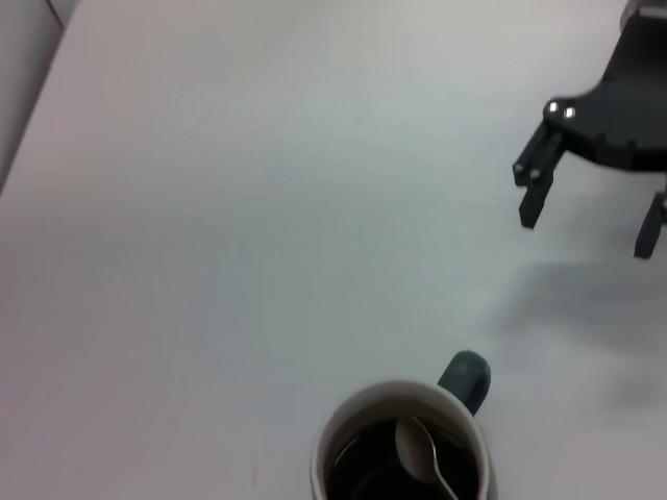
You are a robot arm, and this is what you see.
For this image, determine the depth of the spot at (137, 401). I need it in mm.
417 mm
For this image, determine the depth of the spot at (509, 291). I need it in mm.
419 mm
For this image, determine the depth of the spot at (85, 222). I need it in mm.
512 mm
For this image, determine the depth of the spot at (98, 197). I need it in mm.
524 mm
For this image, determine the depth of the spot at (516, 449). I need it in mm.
363 mm
